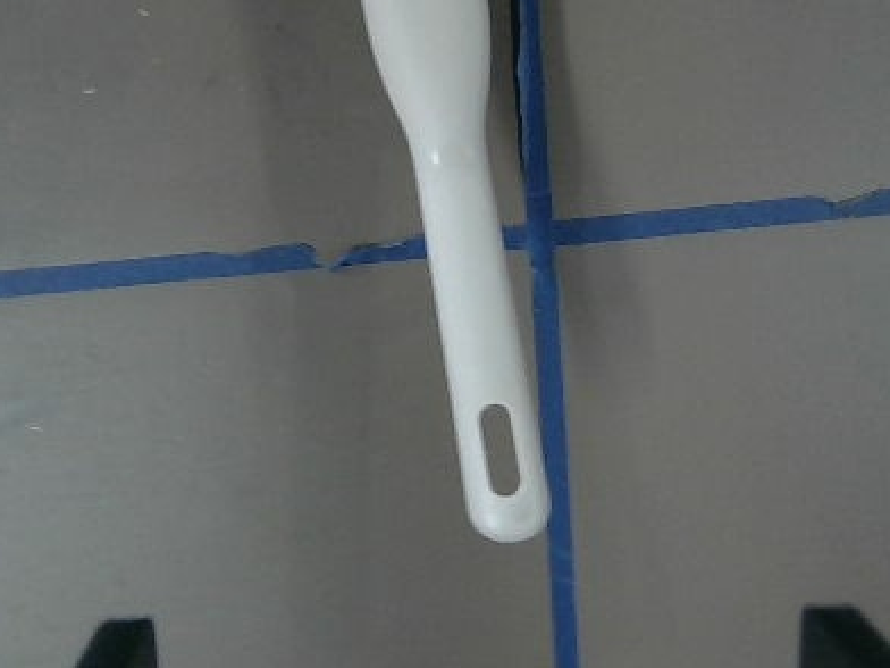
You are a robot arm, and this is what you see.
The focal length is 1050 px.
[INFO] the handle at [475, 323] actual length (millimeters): 120
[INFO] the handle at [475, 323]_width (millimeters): 23
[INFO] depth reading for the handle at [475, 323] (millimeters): 318
